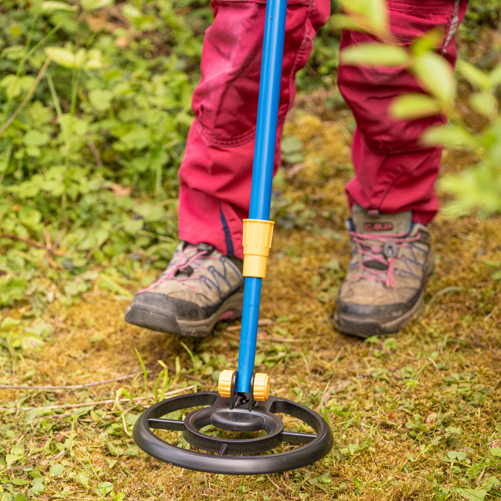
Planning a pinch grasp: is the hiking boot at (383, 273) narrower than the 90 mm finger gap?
Yes
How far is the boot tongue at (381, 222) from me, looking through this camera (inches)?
29.6 in.
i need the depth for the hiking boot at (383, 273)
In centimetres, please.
Around 73.0 cm.
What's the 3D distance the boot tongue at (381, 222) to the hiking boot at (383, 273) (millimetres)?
I get 55 mm.
